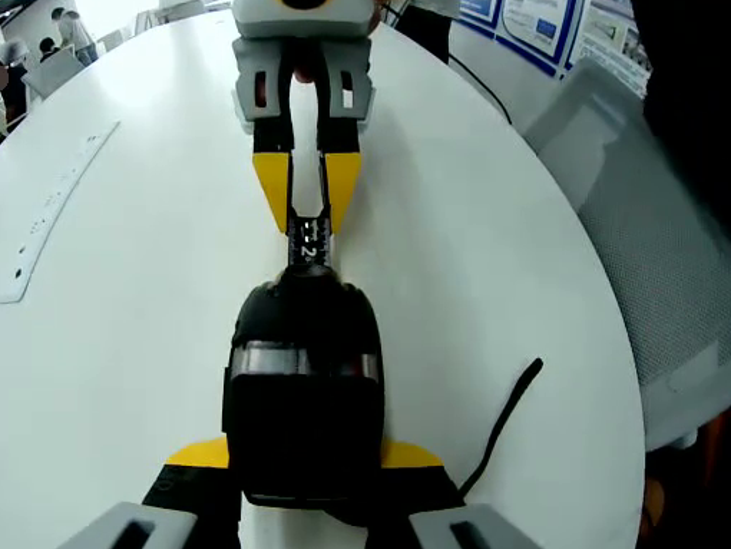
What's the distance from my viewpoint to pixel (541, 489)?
132mm

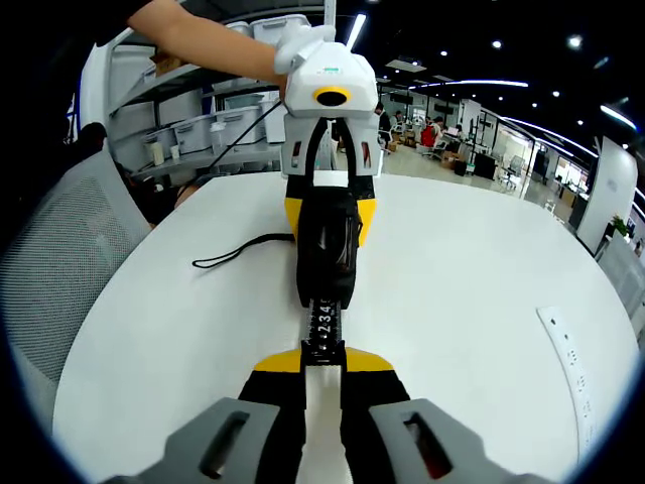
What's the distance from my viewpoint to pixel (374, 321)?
171mm

